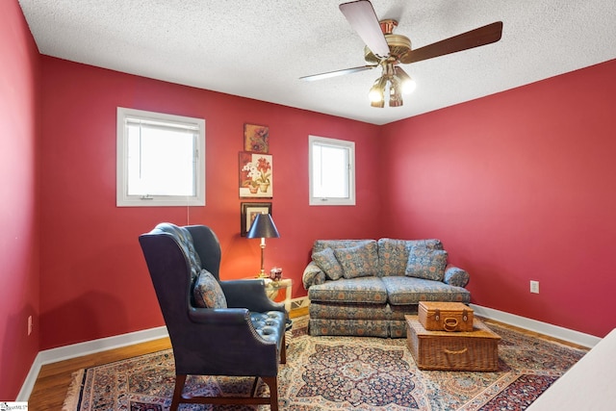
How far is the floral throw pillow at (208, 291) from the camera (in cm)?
194.6
